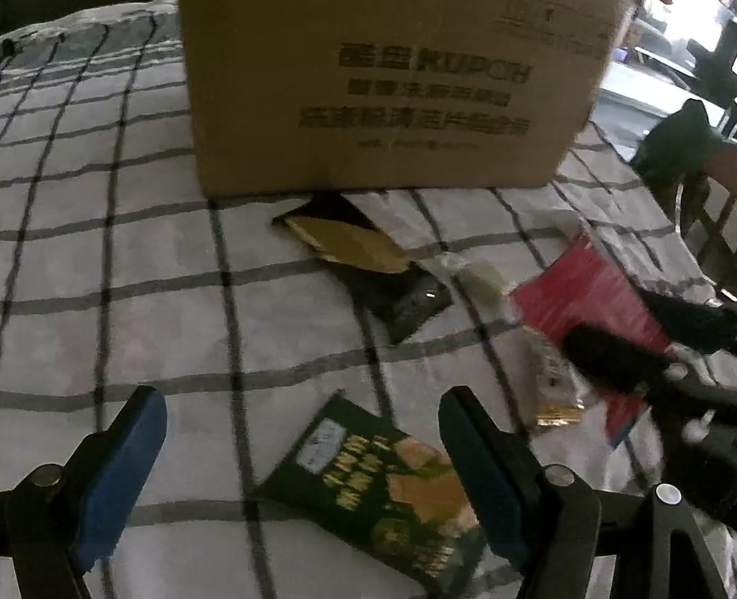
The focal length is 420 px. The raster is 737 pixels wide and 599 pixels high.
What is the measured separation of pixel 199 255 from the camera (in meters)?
0.193

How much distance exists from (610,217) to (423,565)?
260 millimetres

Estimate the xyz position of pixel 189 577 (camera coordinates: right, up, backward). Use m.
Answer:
(-0.059, -0.100, -0.116)

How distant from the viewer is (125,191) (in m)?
0.209

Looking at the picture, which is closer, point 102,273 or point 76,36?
point 102,273

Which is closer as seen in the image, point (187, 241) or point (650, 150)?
point (187, 241)

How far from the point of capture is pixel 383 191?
23.9cm

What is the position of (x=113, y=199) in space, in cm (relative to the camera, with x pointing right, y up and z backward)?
(-14.4, 5.7, -20.4)

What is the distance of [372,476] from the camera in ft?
0.461

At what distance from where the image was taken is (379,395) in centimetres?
17.1

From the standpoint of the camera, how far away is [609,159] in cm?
32.1

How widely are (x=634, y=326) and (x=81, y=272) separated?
251mm

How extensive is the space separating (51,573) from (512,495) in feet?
0.271

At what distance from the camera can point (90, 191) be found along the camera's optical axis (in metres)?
0.204

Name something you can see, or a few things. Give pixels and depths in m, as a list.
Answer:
- cardboard box [390, 54]: 0.163 m

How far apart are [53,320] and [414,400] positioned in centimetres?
16.9

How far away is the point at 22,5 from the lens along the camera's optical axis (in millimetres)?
365

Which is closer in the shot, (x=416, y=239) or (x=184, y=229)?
(x=184, y=229)
